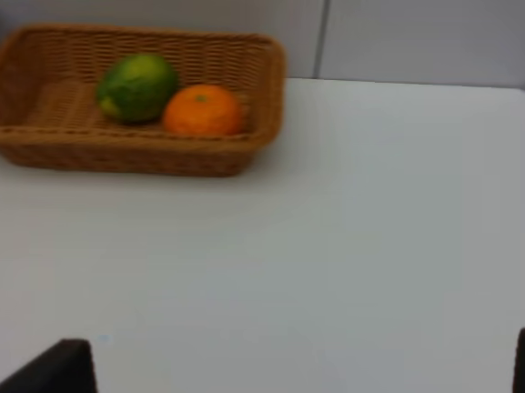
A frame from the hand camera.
the tan basket located at (134, 159) lateral offset from jaws: left by 14.7 cm
